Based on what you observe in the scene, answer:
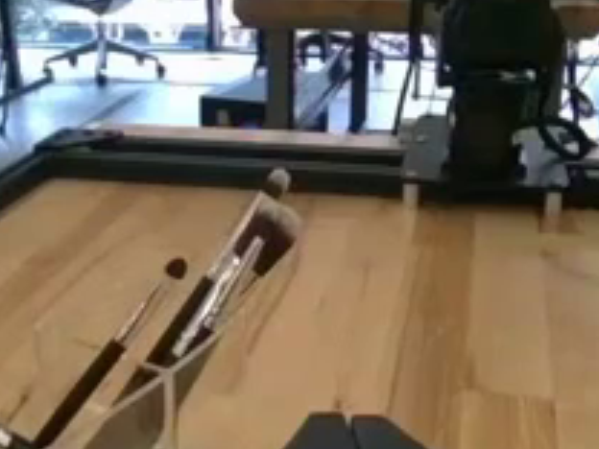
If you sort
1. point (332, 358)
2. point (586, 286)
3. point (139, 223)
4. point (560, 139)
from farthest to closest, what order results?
point (560, 139)
point (139, 223)
point (586, 286)
point (332, 358)

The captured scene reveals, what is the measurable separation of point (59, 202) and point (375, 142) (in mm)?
282

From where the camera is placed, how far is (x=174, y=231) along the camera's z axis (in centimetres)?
67.4

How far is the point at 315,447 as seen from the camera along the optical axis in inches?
3.69

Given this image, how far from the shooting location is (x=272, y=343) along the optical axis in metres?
0.509

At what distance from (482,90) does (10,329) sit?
1.289 feet

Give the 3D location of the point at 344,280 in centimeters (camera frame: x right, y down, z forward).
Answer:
(2.8, 3.6, 59.1)

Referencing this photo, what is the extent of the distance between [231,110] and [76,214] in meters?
1.846

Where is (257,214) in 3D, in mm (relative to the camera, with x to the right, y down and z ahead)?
(-17, -3, 369)

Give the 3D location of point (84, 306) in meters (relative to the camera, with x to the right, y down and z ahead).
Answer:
(-0.128, 0.049, 0.552)

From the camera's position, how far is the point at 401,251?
63.9cm

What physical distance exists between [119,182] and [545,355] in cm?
40.9

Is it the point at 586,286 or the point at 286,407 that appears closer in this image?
the point at 286,407

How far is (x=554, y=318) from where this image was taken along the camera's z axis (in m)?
0.541

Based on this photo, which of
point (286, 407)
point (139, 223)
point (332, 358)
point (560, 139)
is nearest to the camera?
point (286, 407)

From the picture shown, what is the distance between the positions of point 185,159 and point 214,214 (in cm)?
9.7

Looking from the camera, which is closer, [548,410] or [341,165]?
[548,410]

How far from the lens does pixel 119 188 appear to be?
768mm

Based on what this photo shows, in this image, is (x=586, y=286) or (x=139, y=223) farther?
(x=139, y=223)

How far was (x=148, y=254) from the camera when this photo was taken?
2.074 feet

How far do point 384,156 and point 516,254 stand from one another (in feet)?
0.632

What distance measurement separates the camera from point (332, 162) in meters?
0.776

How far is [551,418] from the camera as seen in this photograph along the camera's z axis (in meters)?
0.439
